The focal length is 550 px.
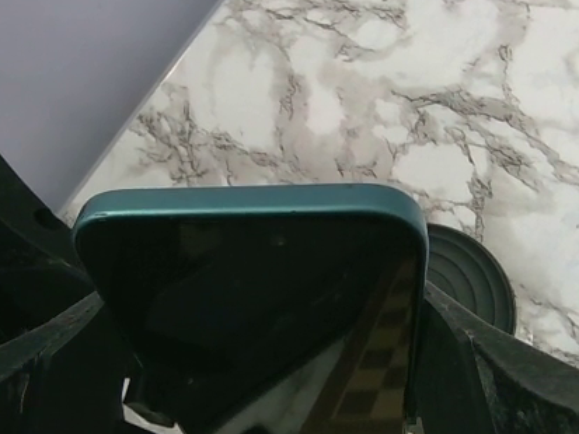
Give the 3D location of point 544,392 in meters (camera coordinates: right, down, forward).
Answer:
(0.034, 0.023, 0.072)

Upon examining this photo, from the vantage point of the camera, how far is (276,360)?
5.21 inches

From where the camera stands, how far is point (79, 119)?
52.5 centimetres

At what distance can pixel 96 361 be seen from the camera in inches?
4.67

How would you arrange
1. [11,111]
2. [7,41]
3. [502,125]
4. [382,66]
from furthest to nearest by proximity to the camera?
[11,111] > [7,41] > [382,66] > [502,125]

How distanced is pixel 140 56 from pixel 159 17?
4.1cm

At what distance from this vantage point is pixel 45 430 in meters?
0.095

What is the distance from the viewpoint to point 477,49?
1.264 ft

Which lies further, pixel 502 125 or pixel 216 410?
pixel 502 125

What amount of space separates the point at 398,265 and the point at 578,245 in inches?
10.21

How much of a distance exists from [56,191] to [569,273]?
1.516ft

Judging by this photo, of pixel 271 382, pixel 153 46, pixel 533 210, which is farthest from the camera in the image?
pixel 153 46

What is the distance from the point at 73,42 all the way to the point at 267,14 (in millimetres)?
171

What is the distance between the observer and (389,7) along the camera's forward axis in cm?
42.8

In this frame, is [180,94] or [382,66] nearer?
[382,66]

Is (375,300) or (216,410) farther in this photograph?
(216,410)

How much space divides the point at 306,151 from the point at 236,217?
325 millimetres

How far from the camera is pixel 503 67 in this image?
14.67 inches

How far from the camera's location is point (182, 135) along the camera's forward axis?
19.01 inches

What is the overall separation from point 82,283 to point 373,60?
0.313 meters

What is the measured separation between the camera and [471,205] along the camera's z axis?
356 millimetres

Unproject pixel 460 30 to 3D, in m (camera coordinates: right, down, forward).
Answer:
(0.123, -0.135, 0.395)

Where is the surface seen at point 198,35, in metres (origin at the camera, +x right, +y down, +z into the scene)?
(-0.085, -0.169, 0.513)
